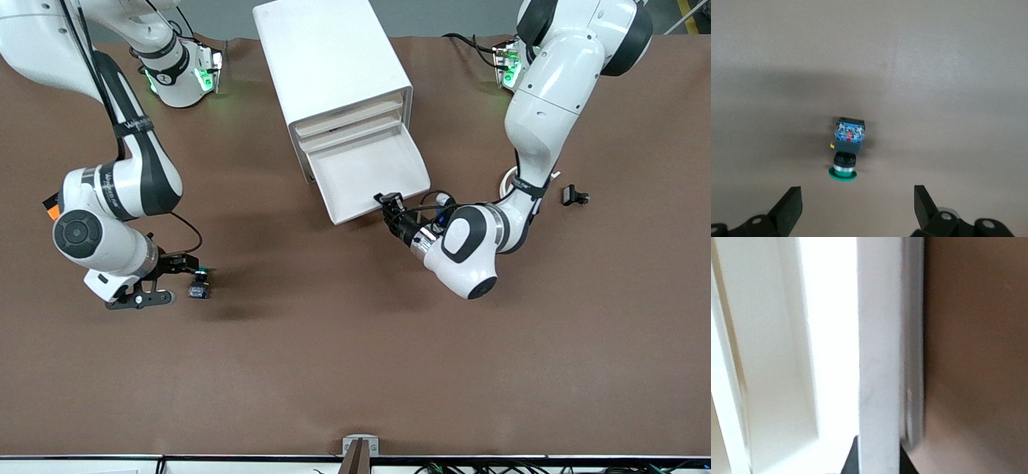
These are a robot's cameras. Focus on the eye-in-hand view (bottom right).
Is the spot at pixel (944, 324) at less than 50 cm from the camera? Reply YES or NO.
YES.
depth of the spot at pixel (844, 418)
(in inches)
Approx. 11.5 in.
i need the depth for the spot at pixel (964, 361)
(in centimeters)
Approx. 26.7 cm.
